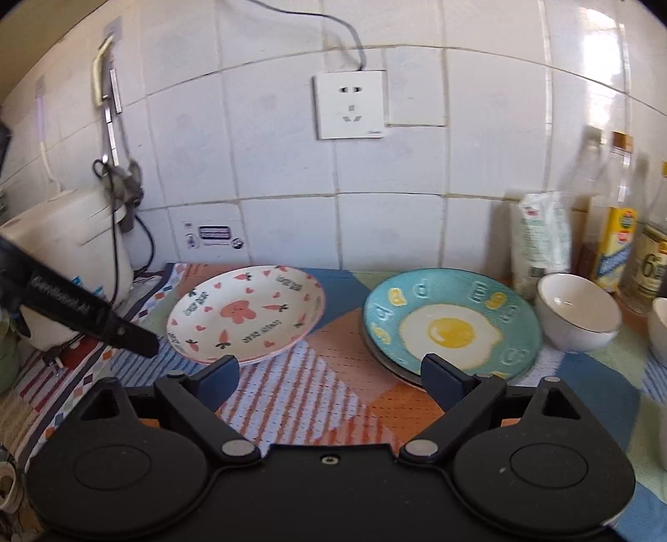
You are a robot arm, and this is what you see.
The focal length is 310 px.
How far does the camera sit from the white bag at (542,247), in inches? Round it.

13 in

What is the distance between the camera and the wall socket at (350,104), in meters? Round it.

0.34 m

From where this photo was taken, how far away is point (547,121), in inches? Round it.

12 in

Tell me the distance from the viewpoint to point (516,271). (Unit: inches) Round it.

15 in

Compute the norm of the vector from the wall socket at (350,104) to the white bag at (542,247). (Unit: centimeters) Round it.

30 cm

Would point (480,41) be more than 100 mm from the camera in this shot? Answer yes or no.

yes

